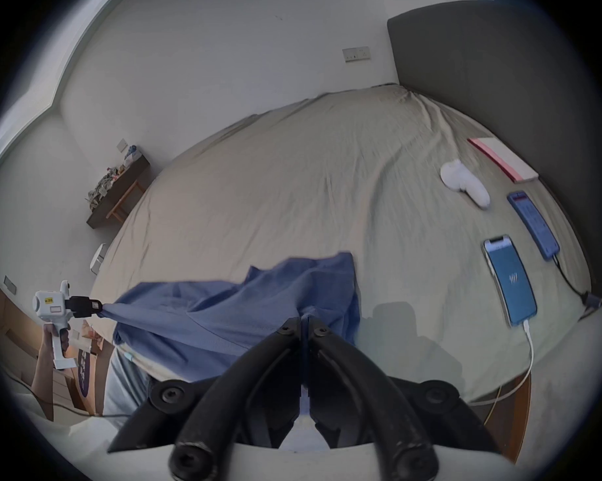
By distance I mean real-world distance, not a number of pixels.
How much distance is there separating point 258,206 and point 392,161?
336mm

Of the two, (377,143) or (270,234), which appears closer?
(270,234)

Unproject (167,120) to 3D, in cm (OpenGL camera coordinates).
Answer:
(-111.4, 100.3, -108.5)

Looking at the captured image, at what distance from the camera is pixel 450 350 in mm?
153

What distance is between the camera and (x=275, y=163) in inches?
21.37

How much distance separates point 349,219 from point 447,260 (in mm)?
179

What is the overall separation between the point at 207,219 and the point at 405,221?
480 mm

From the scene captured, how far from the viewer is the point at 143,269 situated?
1.519 ft

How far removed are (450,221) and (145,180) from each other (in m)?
2.251

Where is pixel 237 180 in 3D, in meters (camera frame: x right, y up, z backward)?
(-0.203, 0.191, -0.557)

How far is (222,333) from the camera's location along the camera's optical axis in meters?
0.225

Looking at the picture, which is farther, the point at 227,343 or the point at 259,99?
the point at 259,99

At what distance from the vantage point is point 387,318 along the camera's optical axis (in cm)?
20.8

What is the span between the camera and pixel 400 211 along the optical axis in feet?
0.981

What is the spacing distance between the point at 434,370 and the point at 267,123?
114.7 cm

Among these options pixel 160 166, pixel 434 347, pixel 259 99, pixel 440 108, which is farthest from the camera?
pixel 160 166

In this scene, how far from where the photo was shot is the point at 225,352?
0.216 meters

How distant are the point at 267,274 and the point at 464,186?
40.9 cm

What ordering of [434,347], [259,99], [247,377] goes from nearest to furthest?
[247,377] < [434,347] < [259,99]

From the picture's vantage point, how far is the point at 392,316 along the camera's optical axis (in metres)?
0.208

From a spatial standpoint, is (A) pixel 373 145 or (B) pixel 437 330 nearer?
(B) pixel 437 330

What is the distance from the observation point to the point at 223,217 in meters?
0.455

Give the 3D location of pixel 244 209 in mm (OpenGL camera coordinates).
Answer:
(-138, 76, -444)
